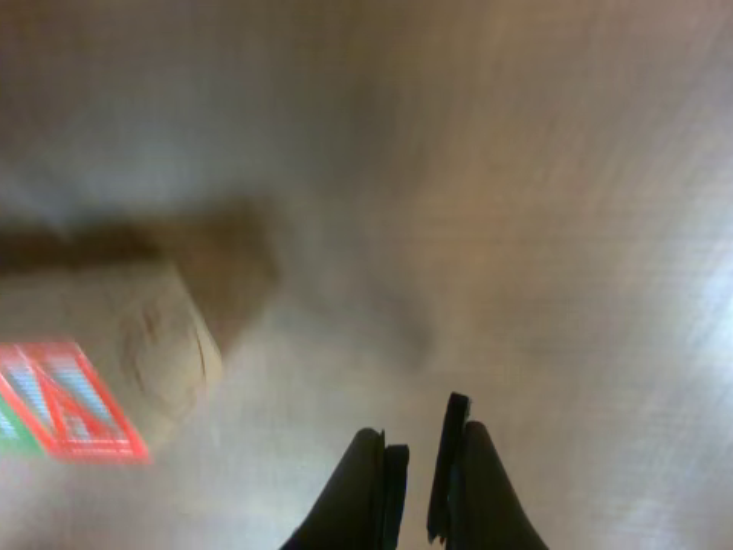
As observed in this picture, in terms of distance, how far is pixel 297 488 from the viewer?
0.150 meters

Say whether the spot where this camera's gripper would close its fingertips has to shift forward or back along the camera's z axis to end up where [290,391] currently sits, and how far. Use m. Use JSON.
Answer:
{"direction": "forward", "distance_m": 0.033}

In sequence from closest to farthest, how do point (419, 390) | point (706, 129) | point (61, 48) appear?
point (706, 129) < point (61, 48) < point (419, 390)

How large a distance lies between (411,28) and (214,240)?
0.060 m

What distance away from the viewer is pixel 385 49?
7.9cm

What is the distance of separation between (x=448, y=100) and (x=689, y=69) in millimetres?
35

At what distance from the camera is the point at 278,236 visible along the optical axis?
10.4 cm

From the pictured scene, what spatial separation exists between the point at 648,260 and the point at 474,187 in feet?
0.109

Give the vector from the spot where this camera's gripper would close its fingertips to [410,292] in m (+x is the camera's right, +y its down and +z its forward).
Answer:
(0.005, -0.031, 0.007)

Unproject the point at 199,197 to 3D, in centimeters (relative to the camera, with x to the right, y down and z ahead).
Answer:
(-3.5, -1.6, 10.4)

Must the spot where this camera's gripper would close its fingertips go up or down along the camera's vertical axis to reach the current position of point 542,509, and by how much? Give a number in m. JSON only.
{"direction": "down", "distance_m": 0.026}

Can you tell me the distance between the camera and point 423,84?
0.080 metres

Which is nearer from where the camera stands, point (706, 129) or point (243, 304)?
point (706, 129)

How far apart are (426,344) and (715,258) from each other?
0.184 feet

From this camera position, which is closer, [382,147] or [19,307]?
[382,147]

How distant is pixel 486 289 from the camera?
97 millimetres

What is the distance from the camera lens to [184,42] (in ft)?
0.288

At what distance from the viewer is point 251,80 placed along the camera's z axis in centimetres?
8.8

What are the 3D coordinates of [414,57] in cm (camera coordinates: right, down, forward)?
(0.8, -3.5, 7.8)

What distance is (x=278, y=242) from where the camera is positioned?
0.104 metres

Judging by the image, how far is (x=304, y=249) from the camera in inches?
4.08

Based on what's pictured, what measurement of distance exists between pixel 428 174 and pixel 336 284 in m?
0.032

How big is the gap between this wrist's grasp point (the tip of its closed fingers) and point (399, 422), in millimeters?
28

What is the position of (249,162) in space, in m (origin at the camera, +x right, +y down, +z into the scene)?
(-0.022, -0.022, 0.097)

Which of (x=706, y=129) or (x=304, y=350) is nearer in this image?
(x=706, y=129)

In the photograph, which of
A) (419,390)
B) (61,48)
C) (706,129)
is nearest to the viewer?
(706,129)
